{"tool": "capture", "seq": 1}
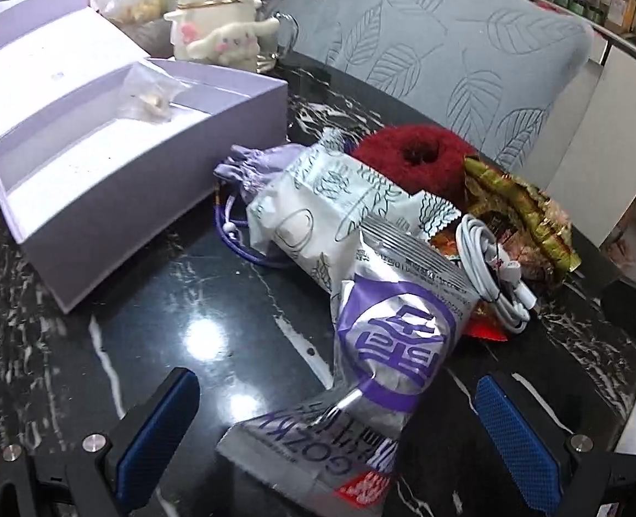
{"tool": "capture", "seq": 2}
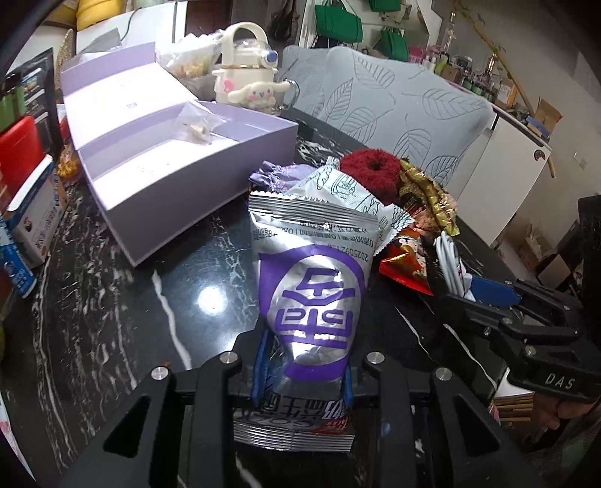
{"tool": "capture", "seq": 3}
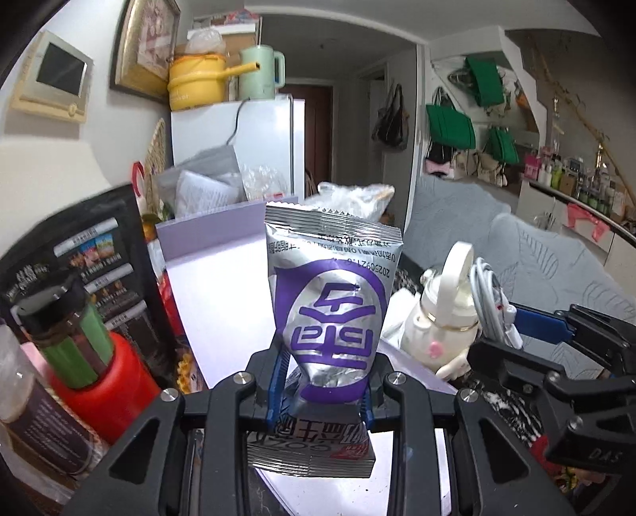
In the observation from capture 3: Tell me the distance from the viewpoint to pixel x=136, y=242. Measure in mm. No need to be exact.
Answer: The depth is 220 mm.
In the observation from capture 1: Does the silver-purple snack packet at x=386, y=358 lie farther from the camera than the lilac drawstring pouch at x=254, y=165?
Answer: no
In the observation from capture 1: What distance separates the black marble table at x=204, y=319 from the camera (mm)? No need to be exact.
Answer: It's roughly 167 mm from the lens.
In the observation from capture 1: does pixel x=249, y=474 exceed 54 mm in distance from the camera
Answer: yes
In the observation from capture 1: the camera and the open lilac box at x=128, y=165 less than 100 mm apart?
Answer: no
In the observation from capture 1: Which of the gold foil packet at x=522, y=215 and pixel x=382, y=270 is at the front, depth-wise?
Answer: The nearer one is pixel x=382, y=270.
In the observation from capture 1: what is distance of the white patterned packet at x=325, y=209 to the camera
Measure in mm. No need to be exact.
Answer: It's 158 mm away.
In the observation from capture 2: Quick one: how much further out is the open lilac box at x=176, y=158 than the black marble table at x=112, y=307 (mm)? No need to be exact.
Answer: Something like 135 mm.
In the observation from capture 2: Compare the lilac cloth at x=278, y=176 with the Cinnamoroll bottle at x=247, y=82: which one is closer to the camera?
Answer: The lilac cloth.
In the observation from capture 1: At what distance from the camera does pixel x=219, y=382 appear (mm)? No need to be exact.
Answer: Maybe 146 mm.
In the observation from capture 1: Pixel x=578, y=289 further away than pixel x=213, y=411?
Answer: yes
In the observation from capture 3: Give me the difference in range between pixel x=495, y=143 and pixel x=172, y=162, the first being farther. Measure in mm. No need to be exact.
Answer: Something like 840 mm.
